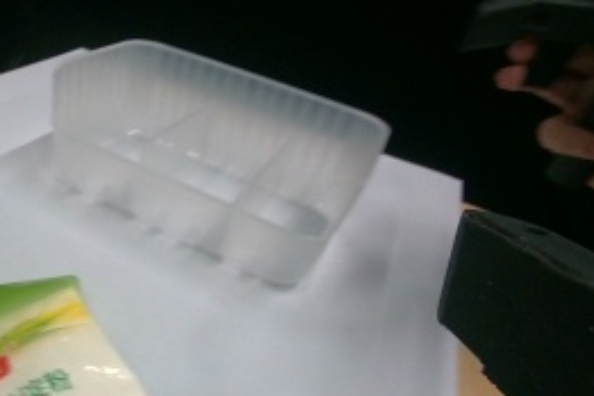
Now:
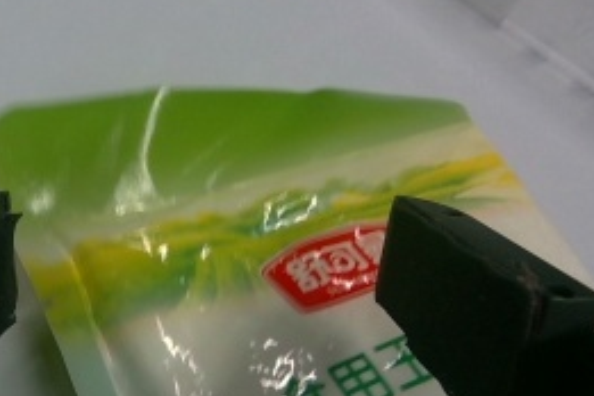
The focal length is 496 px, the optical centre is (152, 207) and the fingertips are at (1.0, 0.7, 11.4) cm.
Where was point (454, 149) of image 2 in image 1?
[51, 304]
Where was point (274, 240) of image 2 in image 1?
out of view
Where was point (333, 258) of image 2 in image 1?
out of view
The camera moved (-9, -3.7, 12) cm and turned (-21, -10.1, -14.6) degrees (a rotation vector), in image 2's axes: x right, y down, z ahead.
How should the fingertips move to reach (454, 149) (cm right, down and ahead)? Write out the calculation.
Match in image 1: (51, 304)
Lens distortion: small
Without the rotation = (51, 304) rotated by (21, 10.1, 14.6) degrees = (142, 104)
Parallax in x = 142 − 454 = -312 px
Pixels from centre = 142 − 152 = -10 px
Depth = (focal length × move right − pixels from centre × move ahead) ÷ parallax = (496 × (-9) − (-10) × 12) ÷ (-312) = (-4464 − (-120)) ÷ (-312) = -4344 ÷ (-312) = 13.9 cm
Right of the camera = (x − centre x) × depth ÷ focal length = (454 − 152) × 13.9 ÷ 496 = 8.5 cm
Down from the camera = (y − centre y) × depth ÷ focal length = (149 − 207) × 13.9 ÷ 496 = -1.6 cm
From the fingertips = (right, down, depth) − fingertips = (8.5, -1.6, 13.9) − (1.0, 0.7, 11.4) = (7.5, -2.3, 2.5) cm
Would closing now pinch that exact spot? no
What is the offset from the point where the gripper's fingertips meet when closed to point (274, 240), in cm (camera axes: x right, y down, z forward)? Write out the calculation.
Match in image 1: out of view, so can't triangulate
Depth ≈ 12.1 cm
Right of the camera = (x − centre x) × depth ÷ focal length = (274 − 152) × 12.1 ÷ 496 = 3.0 cm
Down from the camera = (y − centre y) × depth ÷ focal length = (240 − 207) × 12.1 ÷ 496 = 0.8 cm
From the fingertips = (right, down, depth) − fingertips = (3.0, 0.8, 12.1) − (1.0, 0.7, 11.4) = (2.0, 0.1, 0.7) cm
Would closing now pinch that exact spot? maybe
